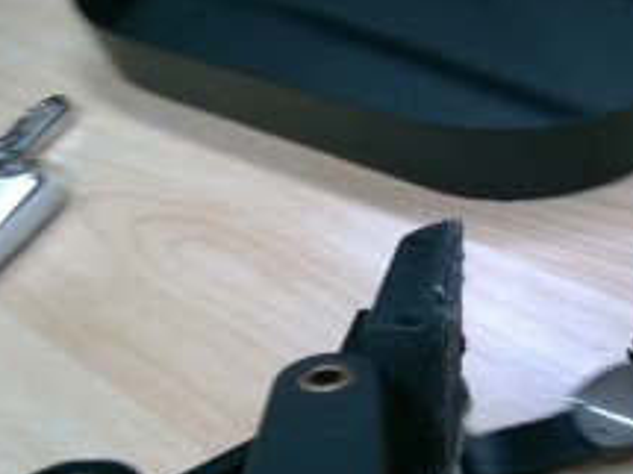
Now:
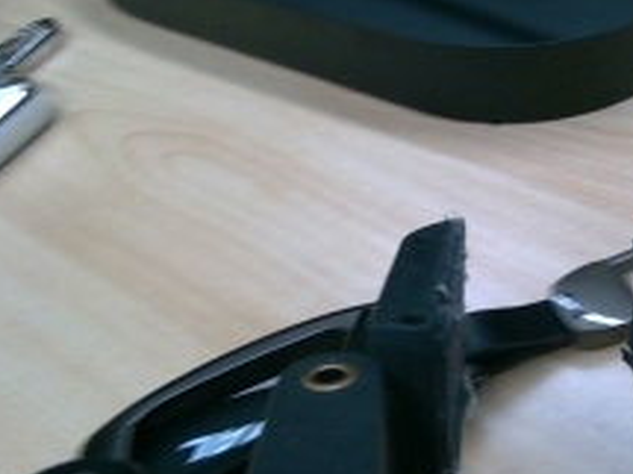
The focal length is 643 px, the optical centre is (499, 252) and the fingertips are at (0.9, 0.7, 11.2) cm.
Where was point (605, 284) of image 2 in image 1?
[630, 388]
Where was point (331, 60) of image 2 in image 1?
[338, 135]
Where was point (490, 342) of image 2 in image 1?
[507, 467]
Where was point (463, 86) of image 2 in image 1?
[474, 163]
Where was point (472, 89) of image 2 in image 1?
[483, 166]
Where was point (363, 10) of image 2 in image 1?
[372, 75]
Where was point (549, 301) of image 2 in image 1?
[568, 414]
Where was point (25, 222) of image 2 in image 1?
[33, 319]
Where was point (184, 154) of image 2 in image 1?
[191, 240]
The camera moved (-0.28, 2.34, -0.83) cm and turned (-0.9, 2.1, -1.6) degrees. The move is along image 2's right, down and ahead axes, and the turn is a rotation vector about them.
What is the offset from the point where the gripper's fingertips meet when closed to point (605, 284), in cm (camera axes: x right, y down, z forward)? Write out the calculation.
Match in image 1: (630, 388)
Lens distortion: small
Without the rotation = (630, 388) rotated by (0.9, -2.1, 1.6) degrees = (602, 380)
Parallax in y = 380 - 284 = 96 px
Pixels from centre = 380 - 252 = 128 px
Depth = (focal length × move down - pixels from centre × move ahead) / parallax = (643 × 2.34 - 128 × (-0.83)) / 96 = (1504.62 - (-106.24)) / 96 = 1610.86 / 96 = 16.8 cm
Right of the camera = (x - centre x) × depth / focal length = (605 - 499) × 16.8 / 643 = 2.8 cm
Down from the camera = (y - centre y) × depth / focal length = (284 - 252) × 16.8 / 643 = 0.8 cm
From the fingertips = (right, down, depth) - fingertips = (2.8, 0.8, 16.8) - (0.9, 0.7, 11.2) = (1.9, 0.1, 5.6) cm
If I closed now, would that point be between the fingertips? no
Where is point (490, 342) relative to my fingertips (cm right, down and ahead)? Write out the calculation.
Match in image 1: (507, 467)
Lens distortion: small
Without the rotation = (507, 467) rotated by (0.9, -2.1, 1.6) degrees = (478, 456)
Parallax in y = 456 - 342 = 114 px
Pixels from centre = 456 - 252 = 204 px
Depth = (focal length × move down - pixels from centre × move ahead) / parallax = (643 × 2.34 - 204 × (-0.83)) / 114 = (1504.62 - (-169.32)) / 114 = 1673.94 / 114 = 14.7 cm
Right of the camera = (x - centre x) × depth / focal length = (490 - 499) × 14.7 / 643 = -0.2 cm
Down from the camera = (y - centre y) × depth / focal length = (342 - 252) × 14.7 / 643 = 2.1 cm
From the fingertips = (right, down, depth) - fingertips = (-0.2, 2.1, 14.7) - (0.9, 0.7, 11.2) = (-1.1, 1.4, 3.5) cm
If I closed now, would that point be between the fingertips? no
